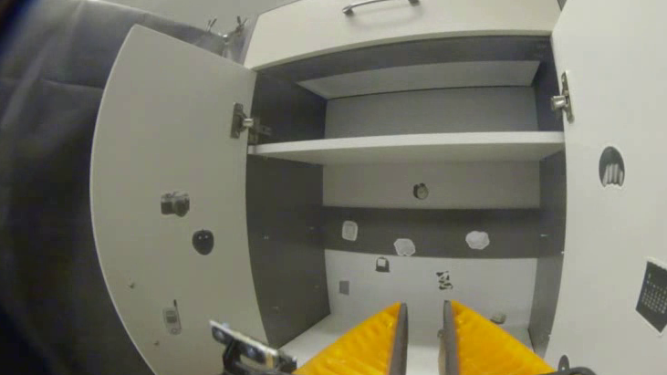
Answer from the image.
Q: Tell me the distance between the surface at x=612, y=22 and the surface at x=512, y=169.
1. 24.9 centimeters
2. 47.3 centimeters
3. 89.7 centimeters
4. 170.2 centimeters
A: 2
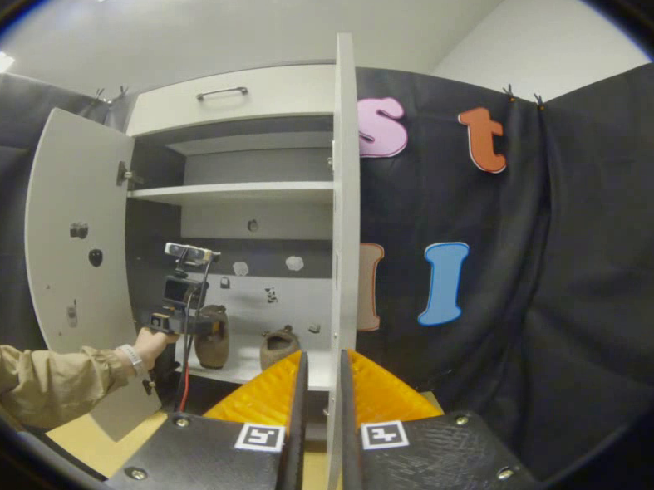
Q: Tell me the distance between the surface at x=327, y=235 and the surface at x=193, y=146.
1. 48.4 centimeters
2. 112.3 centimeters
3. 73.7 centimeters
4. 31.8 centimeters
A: 1
